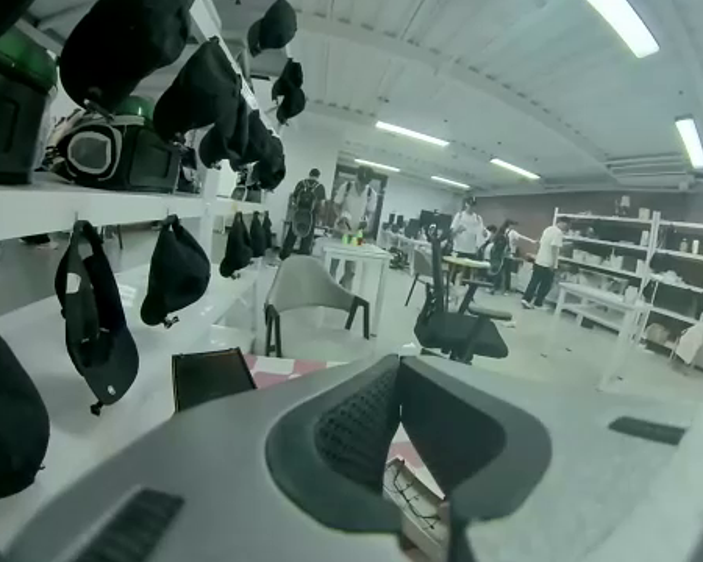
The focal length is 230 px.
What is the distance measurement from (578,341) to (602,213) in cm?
234.4

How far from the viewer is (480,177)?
3852mm

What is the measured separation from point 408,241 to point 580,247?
3.179 meters

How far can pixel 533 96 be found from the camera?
1623mm

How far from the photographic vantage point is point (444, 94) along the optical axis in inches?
86.11

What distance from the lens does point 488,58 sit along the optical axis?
4.478 feet

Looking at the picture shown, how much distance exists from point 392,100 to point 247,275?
306.9 cm

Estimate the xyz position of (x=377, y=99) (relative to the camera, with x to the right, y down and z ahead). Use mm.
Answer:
(289, -2605, 2743)

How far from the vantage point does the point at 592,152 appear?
2.001 metres

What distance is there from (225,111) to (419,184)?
4.387 meters

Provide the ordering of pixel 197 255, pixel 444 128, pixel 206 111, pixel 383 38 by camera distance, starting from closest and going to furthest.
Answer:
pixel 206 111 → pixel 197 255 → pixel 383 38 → pixel 444 128

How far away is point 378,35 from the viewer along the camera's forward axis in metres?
1.447

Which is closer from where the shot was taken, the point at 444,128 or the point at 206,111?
the point at 206,111

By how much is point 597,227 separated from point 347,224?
4076 mm

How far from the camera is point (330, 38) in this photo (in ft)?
4.868

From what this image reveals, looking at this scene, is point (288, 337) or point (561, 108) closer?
point (288, 337)

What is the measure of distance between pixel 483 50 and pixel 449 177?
278.8 centimetres

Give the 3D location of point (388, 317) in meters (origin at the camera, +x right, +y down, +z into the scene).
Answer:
(0.396, 0.411, 2.579)

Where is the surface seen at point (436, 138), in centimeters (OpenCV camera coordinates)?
(120.5, -208.4, 286.0)

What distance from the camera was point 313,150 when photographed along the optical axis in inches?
158.72

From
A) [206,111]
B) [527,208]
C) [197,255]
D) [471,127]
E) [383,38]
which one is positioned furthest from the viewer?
[527,208]

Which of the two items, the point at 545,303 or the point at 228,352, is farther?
the point at 545,303

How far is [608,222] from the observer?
2338 mm
